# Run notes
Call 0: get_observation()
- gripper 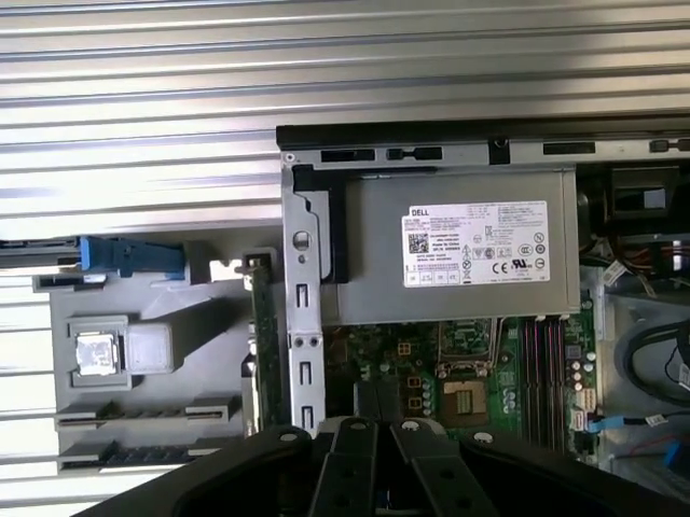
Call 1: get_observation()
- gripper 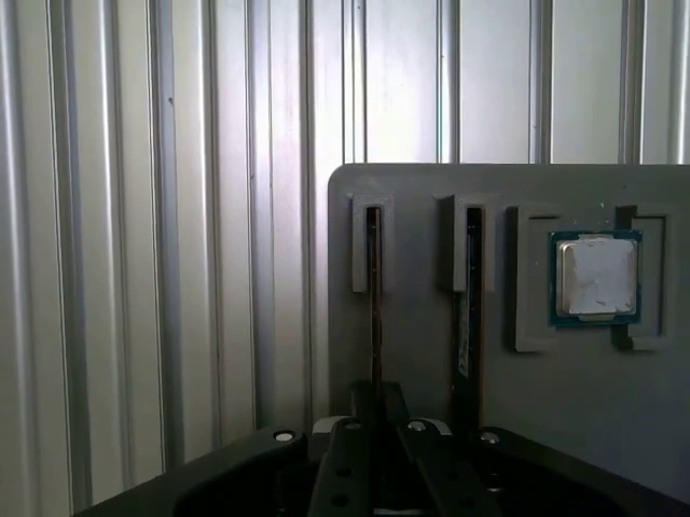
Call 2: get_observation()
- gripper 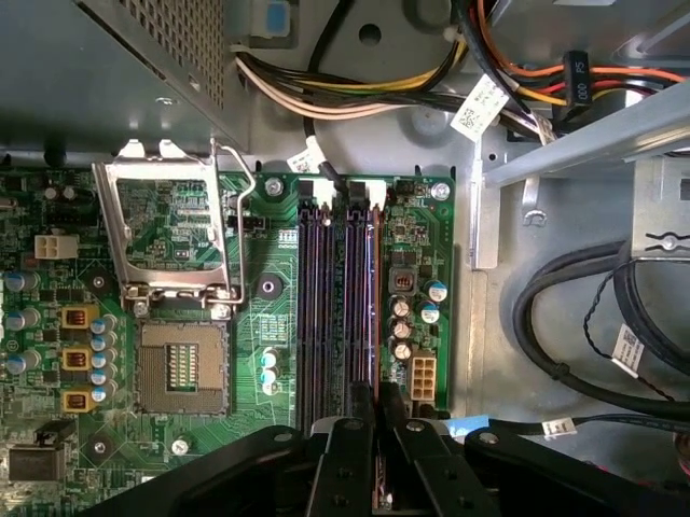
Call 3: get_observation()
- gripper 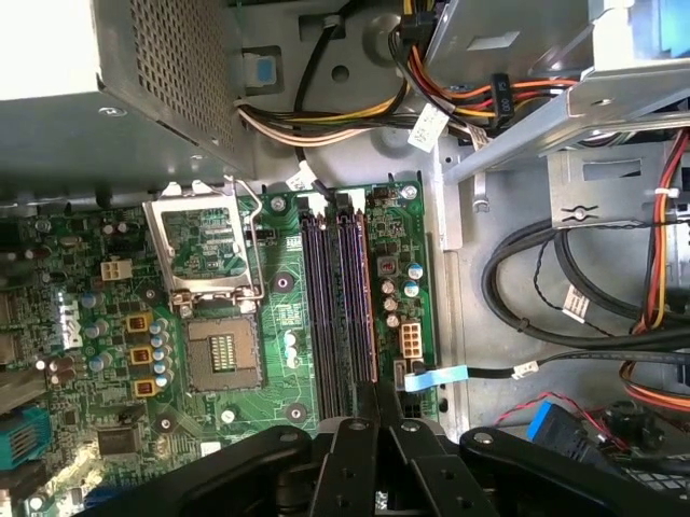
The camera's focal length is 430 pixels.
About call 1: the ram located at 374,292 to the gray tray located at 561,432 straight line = 10 cm
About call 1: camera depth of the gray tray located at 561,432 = 18 cm
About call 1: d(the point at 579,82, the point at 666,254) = 8 cm
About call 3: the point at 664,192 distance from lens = 18 cm
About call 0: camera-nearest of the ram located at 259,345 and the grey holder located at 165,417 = the ram
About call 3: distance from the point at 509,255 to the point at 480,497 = 18 cm
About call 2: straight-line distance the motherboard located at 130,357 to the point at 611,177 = 23 cm
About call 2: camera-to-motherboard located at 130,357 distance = 19 cm
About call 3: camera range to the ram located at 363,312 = 23 cm
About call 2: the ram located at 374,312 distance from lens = 17 cm
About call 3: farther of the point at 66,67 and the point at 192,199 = the point at 192,199
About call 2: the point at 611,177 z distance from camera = 18 cm
